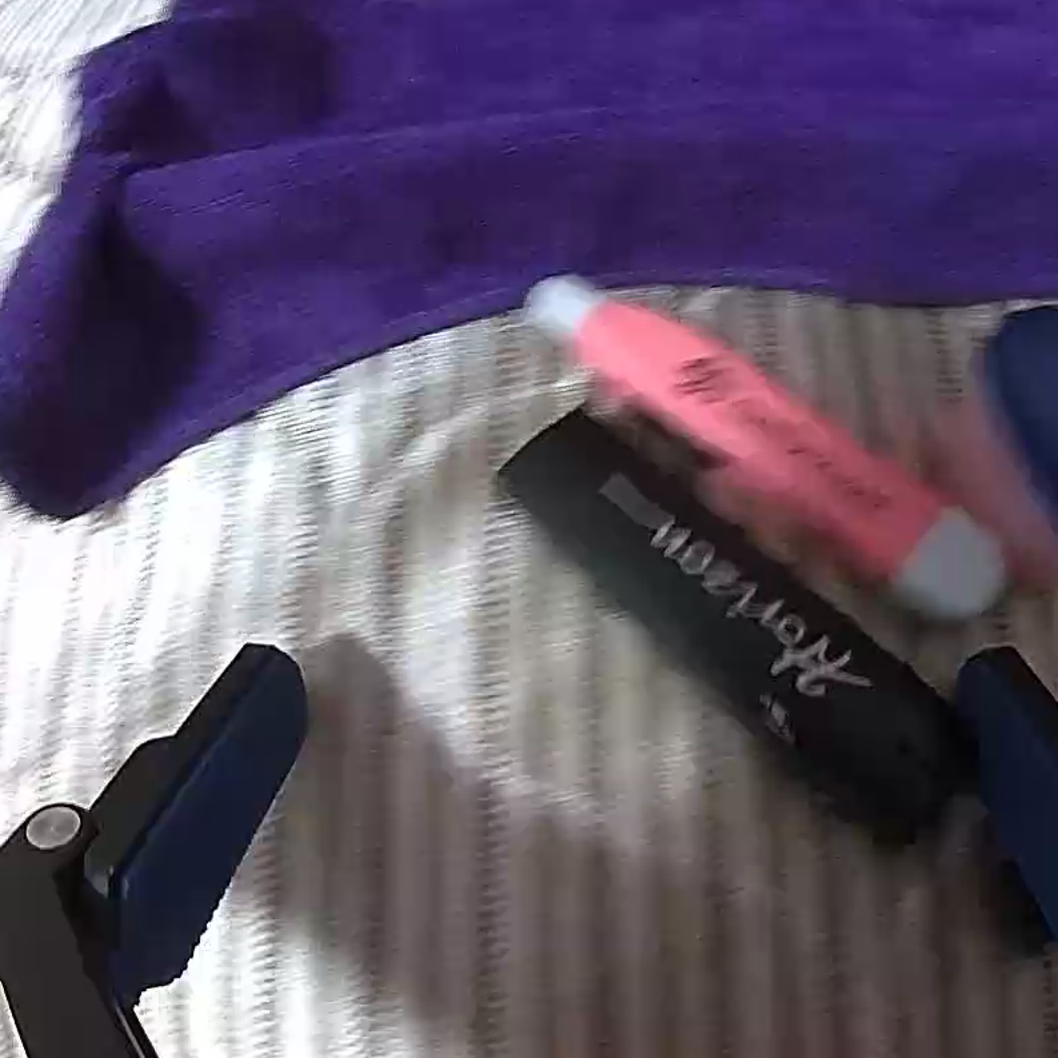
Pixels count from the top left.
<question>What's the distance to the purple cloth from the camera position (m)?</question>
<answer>Approx. 0.179 meters</answer>
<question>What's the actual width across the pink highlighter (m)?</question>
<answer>Approx. 0.016 meters</answer>
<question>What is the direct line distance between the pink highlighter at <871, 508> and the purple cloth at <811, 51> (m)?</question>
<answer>Approx. 0.120 meters</answer>
